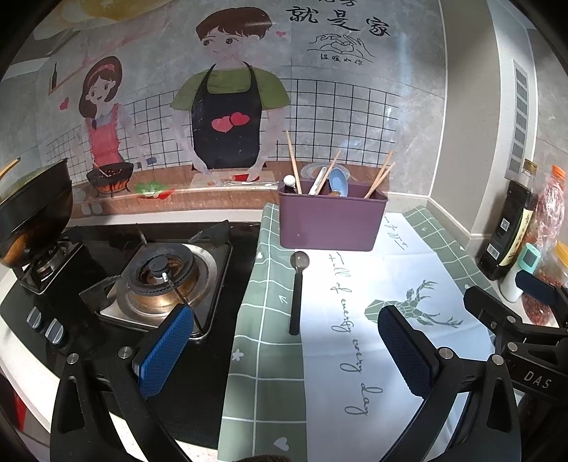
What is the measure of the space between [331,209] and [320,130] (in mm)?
214

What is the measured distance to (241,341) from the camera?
8.68 inches

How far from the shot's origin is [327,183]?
1.316 feet

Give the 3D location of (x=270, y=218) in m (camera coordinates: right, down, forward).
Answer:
(-0.031, -0.047, 0.468)

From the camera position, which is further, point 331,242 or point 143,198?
point 143,198

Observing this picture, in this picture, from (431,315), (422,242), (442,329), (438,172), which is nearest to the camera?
(442,329)

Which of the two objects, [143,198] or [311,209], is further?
[143,198]

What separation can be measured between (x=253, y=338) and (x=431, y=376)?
20.8cm

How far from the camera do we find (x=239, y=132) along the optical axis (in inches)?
17.33

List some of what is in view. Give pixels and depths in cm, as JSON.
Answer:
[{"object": "purple bin", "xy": [329, 222], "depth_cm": 36.3}, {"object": "cloth", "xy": [372, 320], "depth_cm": 26.6}, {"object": "dark spoon", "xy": [296, 291], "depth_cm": 30.7}]

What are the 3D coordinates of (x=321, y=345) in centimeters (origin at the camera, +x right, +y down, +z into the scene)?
(4.3, 12.4, 23.4)

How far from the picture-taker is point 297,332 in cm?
25.0

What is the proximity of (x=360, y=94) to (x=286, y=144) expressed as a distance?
0.21 metres

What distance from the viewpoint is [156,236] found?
0.42 meters

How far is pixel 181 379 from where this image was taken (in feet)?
0.61

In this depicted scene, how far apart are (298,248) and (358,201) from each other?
13.7 centimetres

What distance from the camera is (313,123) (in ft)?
1.41

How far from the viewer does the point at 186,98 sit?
1.263ft
